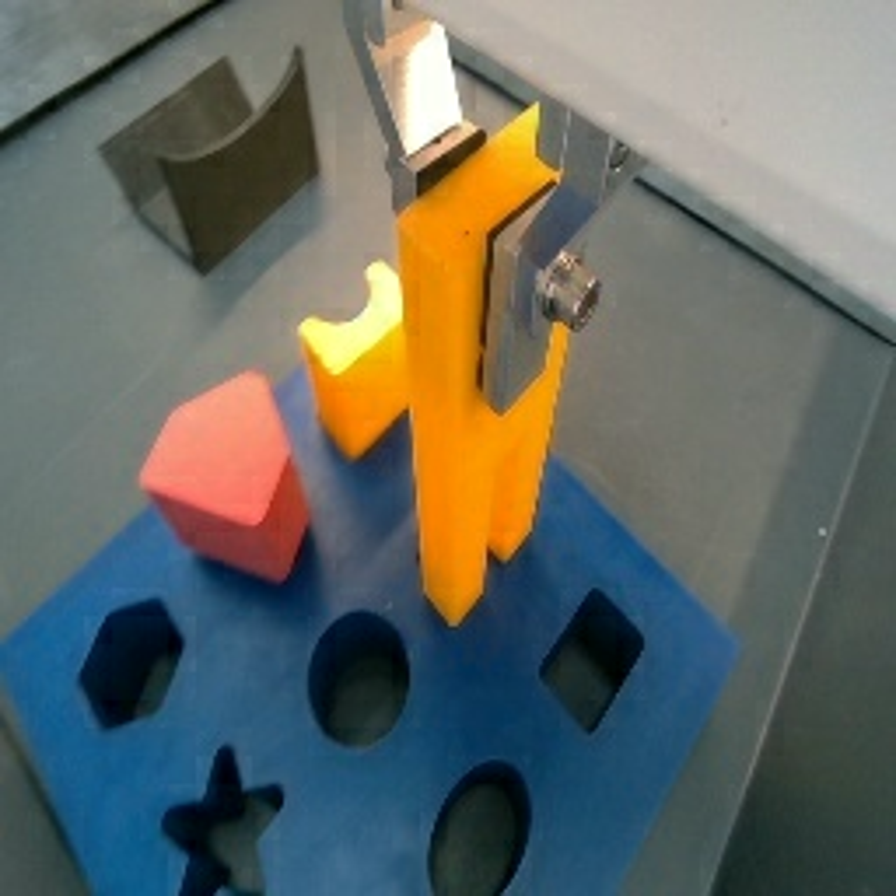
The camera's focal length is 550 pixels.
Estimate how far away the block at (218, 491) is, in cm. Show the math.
Real size: about 5.4 cm
Opposite edges: (161, 510), (294, 466)
Apparent size = sqrt((294 - 161)^2 + (510 - 466)^2) = 140 px
Depth = focal length * real size / apparent size = 550 * 5.4 / 140 = 21.2 cm
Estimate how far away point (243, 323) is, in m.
0.38
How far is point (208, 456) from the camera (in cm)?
21.2
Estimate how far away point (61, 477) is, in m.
0.32
